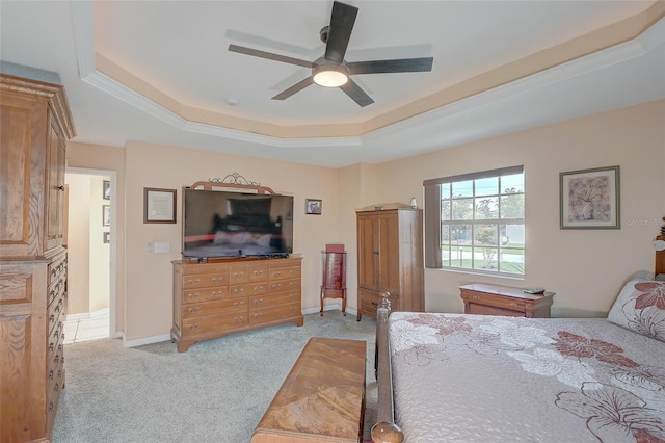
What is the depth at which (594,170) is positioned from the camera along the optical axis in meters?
2.96

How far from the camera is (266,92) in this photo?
315 centimetres

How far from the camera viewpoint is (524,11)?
1.97 metres

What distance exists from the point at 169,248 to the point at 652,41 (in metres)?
4.78

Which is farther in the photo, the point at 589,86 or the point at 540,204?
the point at 540,204

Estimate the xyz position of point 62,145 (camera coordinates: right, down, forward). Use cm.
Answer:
(-224, -63, 261)

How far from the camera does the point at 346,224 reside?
17.5 feet

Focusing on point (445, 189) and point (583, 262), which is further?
point (445, 189)

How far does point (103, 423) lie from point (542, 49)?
14.1ft

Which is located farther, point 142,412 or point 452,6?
point 142,412

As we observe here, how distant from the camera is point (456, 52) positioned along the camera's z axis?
8.02 ft

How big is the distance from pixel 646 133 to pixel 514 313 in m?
1.94

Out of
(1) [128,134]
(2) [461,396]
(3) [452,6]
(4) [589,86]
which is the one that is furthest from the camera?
(1) [128,134]

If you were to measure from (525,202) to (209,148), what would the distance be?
155 inches

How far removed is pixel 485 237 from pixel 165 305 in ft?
13.6

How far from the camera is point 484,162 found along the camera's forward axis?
385cm

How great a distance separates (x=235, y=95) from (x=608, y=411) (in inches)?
139

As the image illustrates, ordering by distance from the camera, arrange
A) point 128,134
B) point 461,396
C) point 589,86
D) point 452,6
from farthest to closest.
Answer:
1. point 128,134
2. point 589,86
3. point 452,6
4. point 461,396

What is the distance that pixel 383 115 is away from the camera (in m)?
3.71

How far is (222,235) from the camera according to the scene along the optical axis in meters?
4.16

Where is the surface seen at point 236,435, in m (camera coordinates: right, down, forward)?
(-0.67, 1.48, 2.18)

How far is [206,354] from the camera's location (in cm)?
354

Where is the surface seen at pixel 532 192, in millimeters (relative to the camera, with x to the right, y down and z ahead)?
(2179, -311, 3426)
